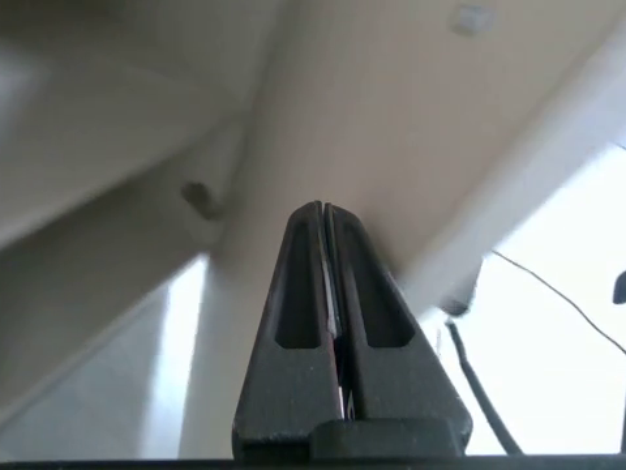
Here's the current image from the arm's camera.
At what distance from the camera does the spot at pixel [7, 350] appear (centimeters)?
=> ~47.0cm
distance camera the spot at pixel [14, 107]
In centimeters, please.
=> ~36.4cm
Say how far the spot at pixel [14, 107] is from the spot at pixel [7, 350]. In centimeters, please.
=> ~28.4cm
Who's closer to the camera, the spot at pixel [204, 222] or the spot at pixel [16, 109]?
=> the spot at pixel [16, 109]
please estimate depth for the spot at pixel [30, 251]
In centimeters, please.
=> ~54.6cm
